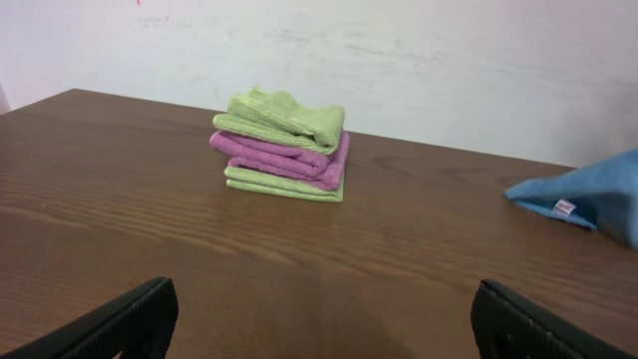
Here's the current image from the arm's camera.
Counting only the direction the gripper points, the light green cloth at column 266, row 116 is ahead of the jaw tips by 31.2 centimetres.
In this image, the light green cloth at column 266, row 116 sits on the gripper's left.
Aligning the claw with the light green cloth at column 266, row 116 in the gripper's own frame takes 6.6 centimetres left and 3.0 centimetres down.
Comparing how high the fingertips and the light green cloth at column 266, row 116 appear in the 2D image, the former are lower.
